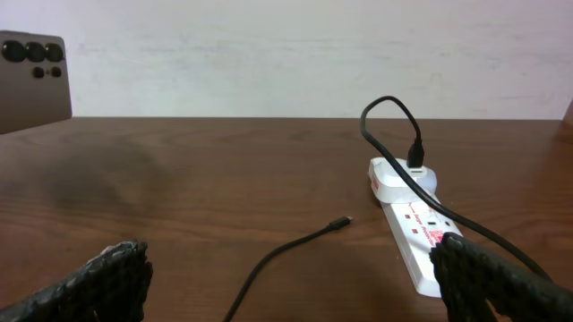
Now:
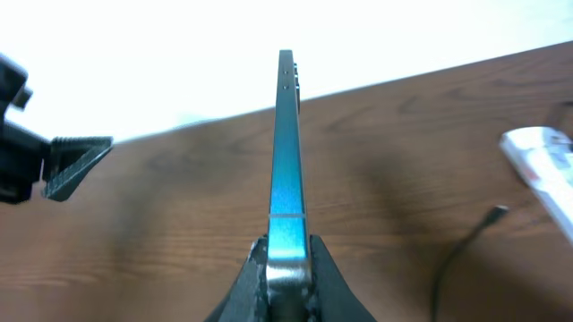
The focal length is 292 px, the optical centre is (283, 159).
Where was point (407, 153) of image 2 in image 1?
[283, 167]
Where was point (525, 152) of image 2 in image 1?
[377, 168]
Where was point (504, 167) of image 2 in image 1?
[365, 190]
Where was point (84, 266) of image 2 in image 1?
out of view
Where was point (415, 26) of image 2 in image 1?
[320, 69]
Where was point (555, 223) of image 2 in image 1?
[391, 237]
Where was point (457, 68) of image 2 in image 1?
[355, 119]
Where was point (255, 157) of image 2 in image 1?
[136, 148]
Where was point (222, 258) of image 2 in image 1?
[30, 226]
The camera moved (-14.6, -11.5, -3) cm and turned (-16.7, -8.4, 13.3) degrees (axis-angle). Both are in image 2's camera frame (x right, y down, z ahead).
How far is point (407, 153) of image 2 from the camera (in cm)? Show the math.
In image 1: (283, 167)
Lens distortion: small
Corrected for the turn = (283, 167) rotated by (16.7, 8.4, -13.3) degrees = (319, 75)
Disparity in x = 319 - 407 = -88 px
Pixels from centre = 319 - 283 = 36 px
Depth = (focal length * move right - pixels from centre * move ahead) / disparity = (292 * (-14.6) - 36 * (-3)) / (-88) = (-4263.2 - (-108)) / (-88) = -4155.2 / (-88) = 47.2 cm
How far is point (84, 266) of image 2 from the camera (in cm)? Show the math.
In image 1: out of view, so can't triangulate
Depth: about 50.8 cm
